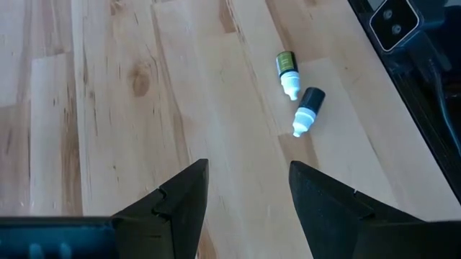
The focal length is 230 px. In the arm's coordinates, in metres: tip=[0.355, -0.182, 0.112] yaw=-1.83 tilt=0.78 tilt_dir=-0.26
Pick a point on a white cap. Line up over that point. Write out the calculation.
White cap: pixel (305, 116)
Going straight down, the gripper lands at: (244, 201)
Gap right in the image ≈ 0.055 m
Gap up in the image ≈ 0.072 m
Image right, in the arm's axes = (cos(yaw), sin(yaw)) = (cos(-1.83), sin(-1.83)) = (-0.256, -0.967)
Image up, in the arm's axes = (-sin(yaw), cos(yaw)) = (0.967, -0.256)
Move = gap right · image right + gap up · image up = 0.055 · (-0.256, -0.967) + 0.072 · (0.967, -0.256) = (0.056, -0.072) m
Target = tip + move = (0.355, -0.182) + (0.056, -0.072) = (0.411, -0.254) m
Length of the move = √(0.056² + (-0.072)²) = 0.091 m
Lined up before moving (within 0.02 m)? 0.091 ≥ 0.02, so no
